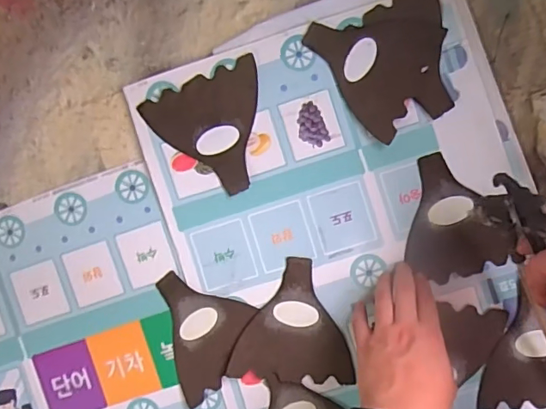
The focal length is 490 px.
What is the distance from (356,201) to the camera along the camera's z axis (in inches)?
21.35

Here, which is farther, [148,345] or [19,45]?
[148,345]

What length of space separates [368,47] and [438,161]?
0.481ft

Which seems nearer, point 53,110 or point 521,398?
point 521,398

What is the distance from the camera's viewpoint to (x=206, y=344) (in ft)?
1.855

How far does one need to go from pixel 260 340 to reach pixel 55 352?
252 millimetres

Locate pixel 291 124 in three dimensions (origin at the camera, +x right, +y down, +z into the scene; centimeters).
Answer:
(2.0, -8.9, 54.5)

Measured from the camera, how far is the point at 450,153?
0.531 meters

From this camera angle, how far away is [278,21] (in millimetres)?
543

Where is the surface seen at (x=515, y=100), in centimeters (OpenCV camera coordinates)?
(26.2, -11.3, 52.3)

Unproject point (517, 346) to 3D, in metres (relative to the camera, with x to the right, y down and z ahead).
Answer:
(0.261, 0.152, 0.518)

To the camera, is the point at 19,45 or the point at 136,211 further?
the point at 136,211

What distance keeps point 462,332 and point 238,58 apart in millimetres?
388

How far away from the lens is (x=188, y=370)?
0.569m

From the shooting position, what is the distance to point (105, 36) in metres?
0.574

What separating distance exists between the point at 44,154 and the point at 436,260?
1.519 feet

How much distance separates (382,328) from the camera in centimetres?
46.6

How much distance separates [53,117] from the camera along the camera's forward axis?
57.5 centimetres

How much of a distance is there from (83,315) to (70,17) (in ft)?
1.102

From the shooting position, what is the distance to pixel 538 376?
1.690 feet

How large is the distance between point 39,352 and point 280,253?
32.0 centimetres
